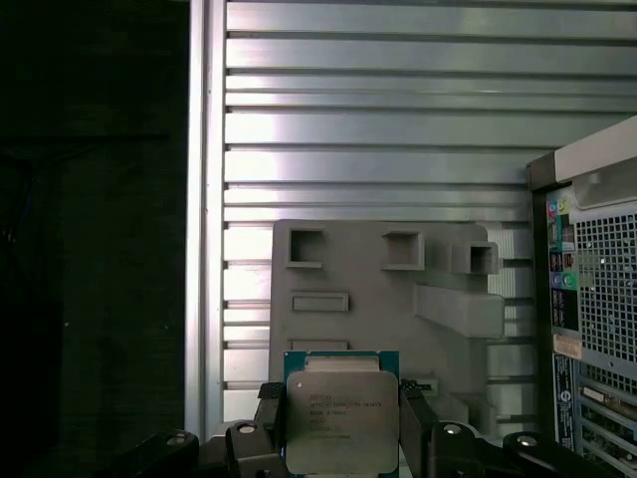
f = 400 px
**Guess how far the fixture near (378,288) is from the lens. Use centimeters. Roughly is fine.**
Approx. 39cm.

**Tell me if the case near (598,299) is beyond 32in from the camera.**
No.

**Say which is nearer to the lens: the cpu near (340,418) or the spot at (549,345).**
The cpu near (340,418).

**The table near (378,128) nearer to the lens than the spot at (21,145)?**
Yes.

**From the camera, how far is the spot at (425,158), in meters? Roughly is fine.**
Approx. 0.41m.

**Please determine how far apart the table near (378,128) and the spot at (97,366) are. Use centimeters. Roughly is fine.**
Approx. 117cm.

